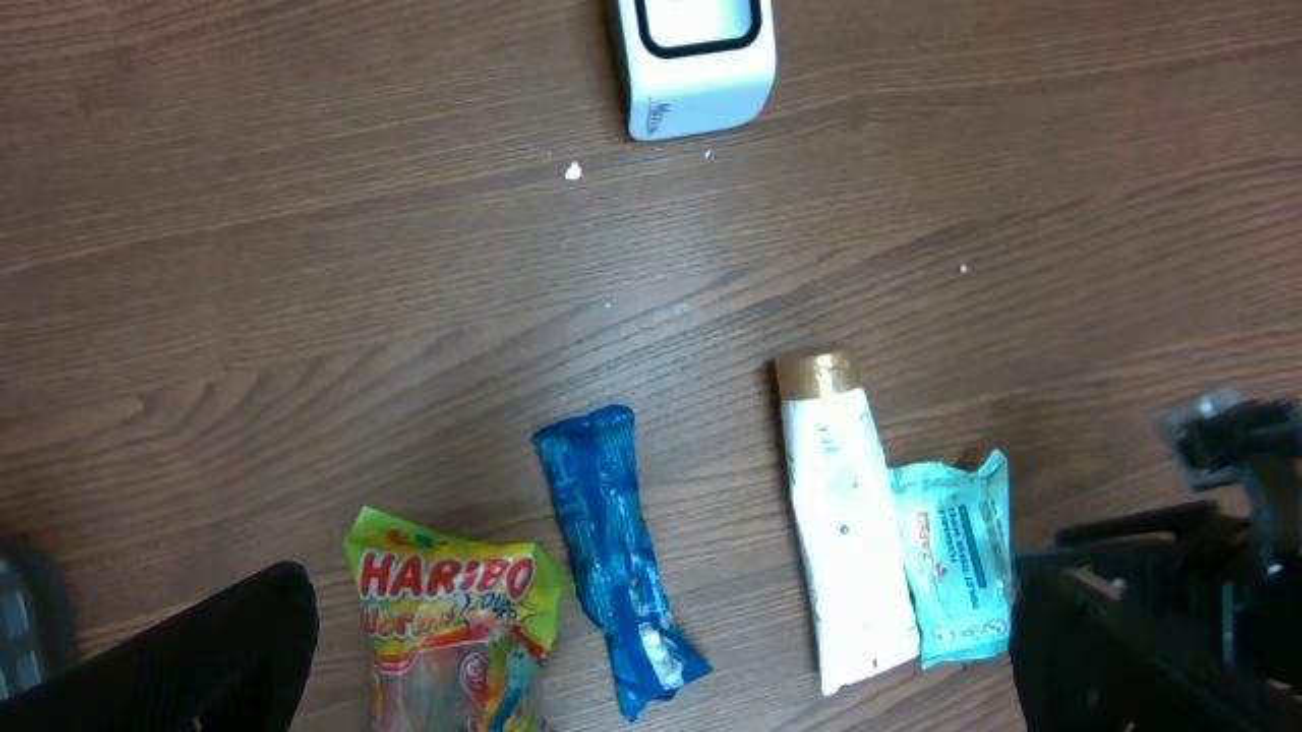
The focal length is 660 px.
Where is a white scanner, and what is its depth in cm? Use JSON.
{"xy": [698, 41], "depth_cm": 37.4}
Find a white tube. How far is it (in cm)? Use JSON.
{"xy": [843, 501], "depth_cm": 39.9}
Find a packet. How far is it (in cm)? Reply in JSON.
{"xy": [458, 592], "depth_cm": 35.8}
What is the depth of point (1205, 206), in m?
0.489
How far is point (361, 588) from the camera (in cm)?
36.1
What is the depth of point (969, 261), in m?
0.459
